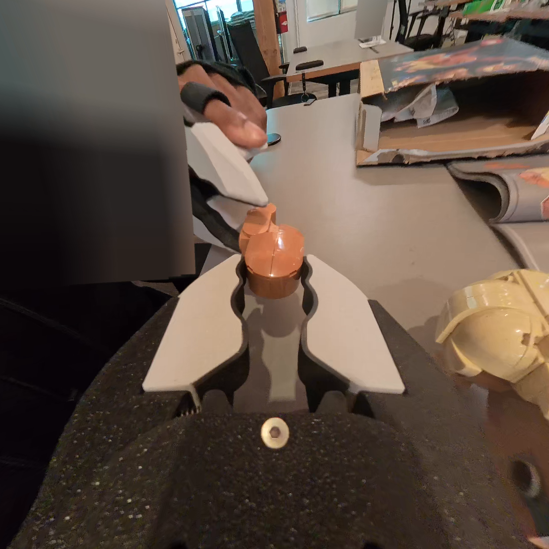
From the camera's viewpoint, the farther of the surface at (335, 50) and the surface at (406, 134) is the surface at (335, 50).
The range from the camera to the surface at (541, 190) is 8.1 inches.
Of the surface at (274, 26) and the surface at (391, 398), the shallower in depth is the surface at (391, 398).
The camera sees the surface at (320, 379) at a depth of 2.8 inches.
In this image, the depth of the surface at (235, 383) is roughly 2.9 inches.
